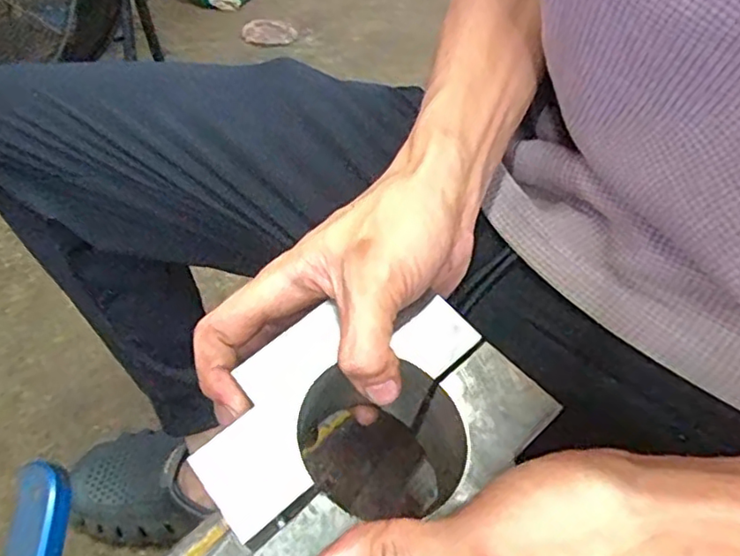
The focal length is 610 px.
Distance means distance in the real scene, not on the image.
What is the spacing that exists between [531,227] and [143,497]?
0.550m

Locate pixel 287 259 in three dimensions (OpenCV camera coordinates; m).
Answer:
(-0.037, -0.008, 0.266)

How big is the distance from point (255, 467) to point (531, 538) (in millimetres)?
99

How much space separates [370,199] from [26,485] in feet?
1.169

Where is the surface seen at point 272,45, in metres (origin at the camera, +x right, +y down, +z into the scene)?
(-0.261, -0.611, 1.540)

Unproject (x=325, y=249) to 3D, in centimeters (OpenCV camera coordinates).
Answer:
(-2.0, -1.3, 26.0)

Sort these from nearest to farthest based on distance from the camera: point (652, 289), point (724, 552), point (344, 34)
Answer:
point (724, 552) < point (652, 289) < point (344, 34)

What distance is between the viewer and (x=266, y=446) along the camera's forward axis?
236mm

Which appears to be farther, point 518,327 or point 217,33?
point 217,33

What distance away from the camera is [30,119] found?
39.2cm

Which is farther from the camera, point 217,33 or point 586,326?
point 217,33

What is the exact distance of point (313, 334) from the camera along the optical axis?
0.851 ft

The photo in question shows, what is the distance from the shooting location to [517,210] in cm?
33.1

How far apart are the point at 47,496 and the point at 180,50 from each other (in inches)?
56.25

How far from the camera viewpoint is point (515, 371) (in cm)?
26.0

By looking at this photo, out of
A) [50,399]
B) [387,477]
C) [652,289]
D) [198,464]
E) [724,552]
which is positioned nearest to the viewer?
[724,552]

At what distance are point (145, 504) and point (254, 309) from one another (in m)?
0.502

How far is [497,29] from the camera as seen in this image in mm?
311

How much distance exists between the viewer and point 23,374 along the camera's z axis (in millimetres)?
812

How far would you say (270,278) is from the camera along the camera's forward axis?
267mm

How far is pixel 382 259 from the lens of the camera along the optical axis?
0.245 meters

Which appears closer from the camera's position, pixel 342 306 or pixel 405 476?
pixel 342 306

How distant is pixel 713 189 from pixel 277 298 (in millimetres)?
184
